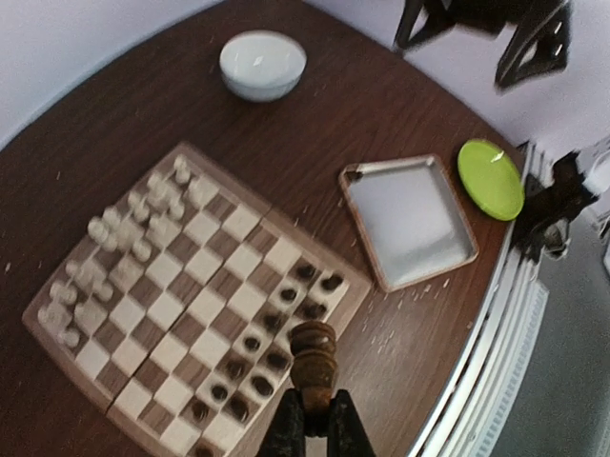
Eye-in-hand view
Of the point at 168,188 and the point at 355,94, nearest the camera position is the point at 168,188.
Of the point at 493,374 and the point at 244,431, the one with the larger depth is the point at 493,374.
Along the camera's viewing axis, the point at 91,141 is 36 cm out.
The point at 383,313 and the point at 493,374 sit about 19 cm from each other.
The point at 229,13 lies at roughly 51 cm from the camera.
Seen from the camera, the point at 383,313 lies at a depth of 37 cm.
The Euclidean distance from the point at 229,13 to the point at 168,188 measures 42 cm.
